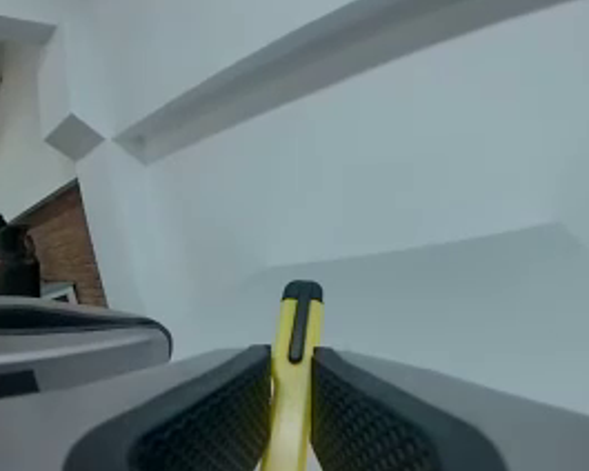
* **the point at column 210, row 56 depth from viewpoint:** 1.05 m.
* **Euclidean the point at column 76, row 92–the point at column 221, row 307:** 1.23 m.
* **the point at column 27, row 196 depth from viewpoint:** 2.38 m.
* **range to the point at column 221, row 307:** 0.97 m.
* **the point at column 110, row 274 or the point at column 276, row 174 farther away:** The point at column 110, row 274.
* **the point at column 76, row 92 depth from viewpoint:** 1.32 m.
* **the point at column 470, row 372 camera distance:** 0.39 m.
